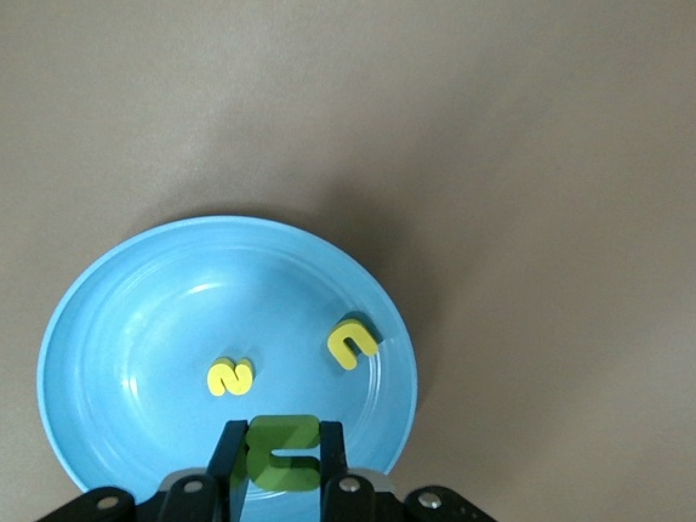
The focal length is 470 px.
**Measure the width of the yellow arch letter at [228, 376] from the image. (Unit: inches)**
1 inch

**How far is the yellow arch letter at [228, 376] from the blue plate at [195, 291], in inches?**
2 inches

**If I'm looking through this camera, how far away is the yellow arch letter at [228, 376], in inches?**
10 inches

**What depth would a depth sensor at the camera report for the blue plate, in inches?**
10 inches

